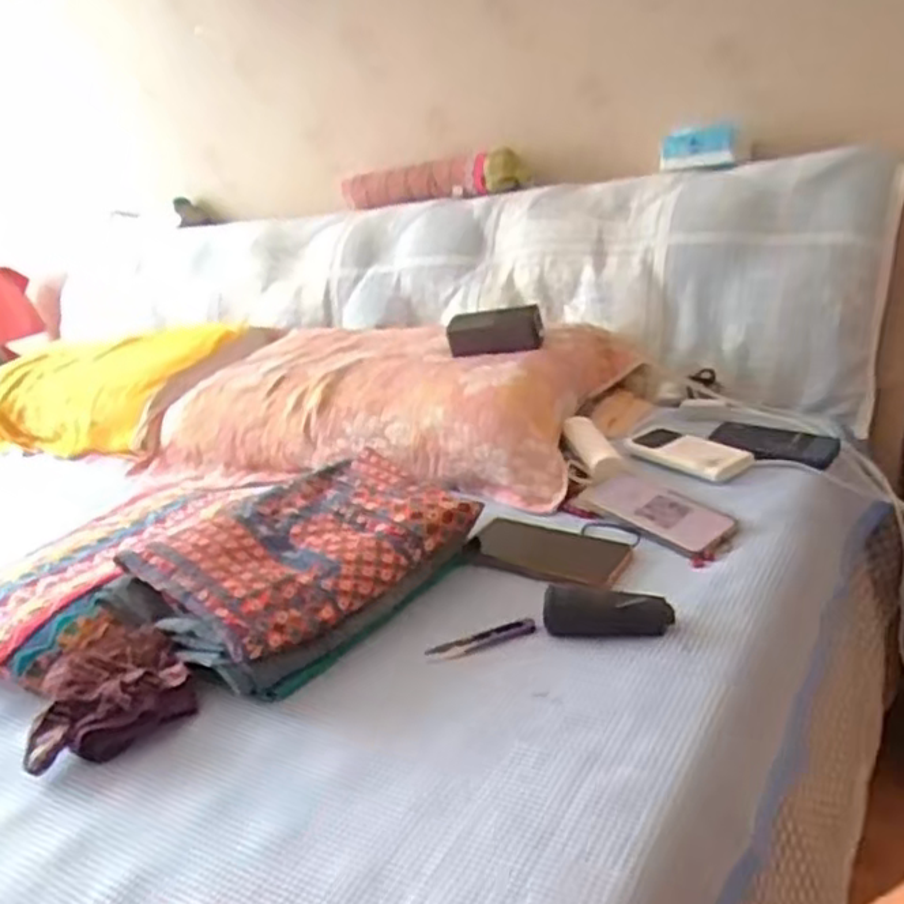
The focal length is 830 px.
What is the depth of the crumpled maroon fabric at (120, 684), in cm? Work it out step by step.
Edges: (23, 764), (191, 672)
Actual size ≈ 16.6 cm
Apparent size = √((191 − 23)² + (764 − 672)²) = 192 px
Distance = focal length × actual size / apparent size = 830 × 16.6 / 192 = 71.8 cm
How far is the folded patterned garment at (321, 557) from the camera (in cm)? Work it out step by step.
Edges: (118, 562), (480, 506)
Actual size ≈ 36.6 cm
Apparent size = √((480 − 118)² + (562 − 506)²) = 366 px
Distance = focal length × actual size / apparent size = 830 × 36.6 / 366 = 83.0 cm
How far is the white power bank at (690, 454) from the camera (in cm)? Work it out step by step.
Edges: (630, 437), (742, 472)
Actual size ≈ 14.2 cm
Apparent size = √((742 − 630)² + (472 − 437)²) = 117 px
Distance = focal length × actual size / apparent size = 830 × 14.2 / 117 = 100.7 cm
